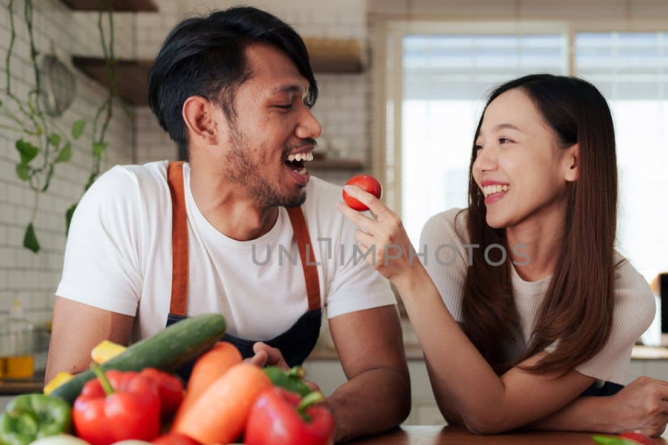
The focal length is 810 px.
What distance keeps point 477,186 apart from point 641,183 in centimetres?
264

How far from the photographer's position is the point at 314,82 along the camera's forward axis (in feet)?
6.81

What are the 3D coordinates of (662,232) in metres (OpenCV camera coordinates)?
(1.76, 0.05, 4.23)

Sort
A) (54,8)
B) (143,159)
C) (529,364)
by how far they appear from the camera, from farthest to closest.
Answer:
(143,159)
(54,8)
(529,364)

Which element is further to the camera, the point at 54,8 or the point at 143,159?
the point at 143,159

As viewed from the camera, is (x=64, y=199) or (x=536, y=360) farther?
(x=64, y=199)

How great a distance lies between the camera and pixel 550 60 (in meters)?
4.35

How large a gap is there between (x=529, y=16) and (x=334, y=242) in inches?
111

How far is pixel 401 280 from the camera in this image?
1.55m

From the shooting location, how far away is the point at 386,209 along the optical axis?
5.14ft

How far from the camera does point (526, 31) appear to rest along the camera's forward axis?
14.3 feet

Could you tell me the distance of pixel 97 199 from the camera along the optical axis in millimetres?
1848

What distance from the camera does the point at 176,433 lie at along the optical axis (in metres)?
0.92

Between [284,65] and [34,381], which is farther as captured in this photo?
[34,381]

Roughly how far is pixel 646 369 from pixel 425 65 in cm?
201

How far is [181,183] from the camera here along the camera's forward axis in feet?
6.44

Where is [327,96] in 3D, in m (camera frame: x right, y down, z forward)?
(-0.03, -0.68, 4.41)

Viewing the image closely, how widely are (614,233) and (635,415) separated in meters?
0.42

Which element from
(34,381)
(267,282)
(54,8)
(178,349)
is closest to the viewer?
(178,349)

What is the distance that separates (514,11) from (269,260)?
115 inches

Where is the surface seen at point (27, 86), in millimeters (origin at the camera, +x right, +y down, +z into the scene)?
(-1123, -498, 3069)

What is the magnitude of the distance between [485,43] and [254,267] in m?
2.87

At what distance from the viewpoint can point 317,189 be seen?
2.03 m
